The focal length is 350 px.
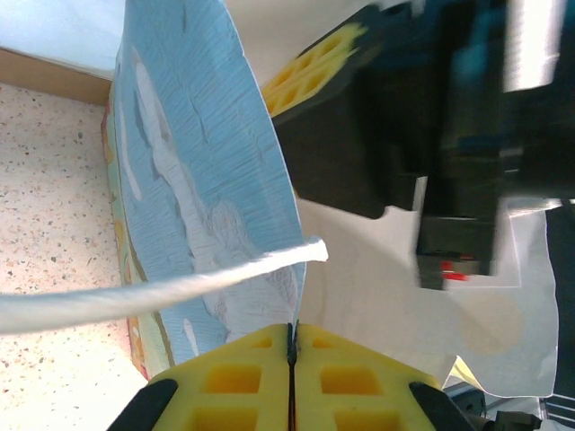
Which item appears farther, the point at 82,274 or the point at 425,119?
the point at 82,274

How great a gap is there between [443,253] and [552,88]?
0.047 meters

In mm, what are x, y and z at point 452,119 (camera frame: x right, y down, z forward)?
(36, -21, 75)

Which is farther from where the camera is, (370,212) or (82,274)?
(82,274)

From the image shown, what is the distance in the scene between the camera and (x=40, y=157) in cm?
27.6

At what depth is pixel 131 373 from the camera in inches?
11.30

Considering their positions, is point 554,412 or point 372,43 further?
point 554,412

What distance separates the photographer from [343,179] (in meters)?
0.121

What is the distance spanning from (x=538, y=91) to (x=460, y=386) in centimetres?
55.1

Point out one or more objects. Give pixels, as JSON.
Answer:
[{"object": "white handle cord", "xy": [171, 289]}, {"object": "blue wall", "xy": [198, 171]}]

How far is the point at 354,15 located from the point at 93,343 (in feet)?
0.958

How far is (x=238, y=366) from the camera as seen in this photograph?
0.069 metres

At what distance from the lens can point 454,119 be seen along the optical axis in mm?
75

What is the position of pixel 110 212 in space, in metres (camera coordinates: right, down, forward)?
(-0.151, -0.002, 0.298)

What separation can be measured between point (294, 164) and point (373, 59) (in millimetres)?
45

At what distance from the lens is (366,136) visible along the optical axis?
0.104m

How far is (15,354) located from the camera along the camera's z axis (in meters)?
0.249

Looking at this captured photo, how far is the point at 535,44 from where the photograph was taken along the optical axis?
3.02 inches
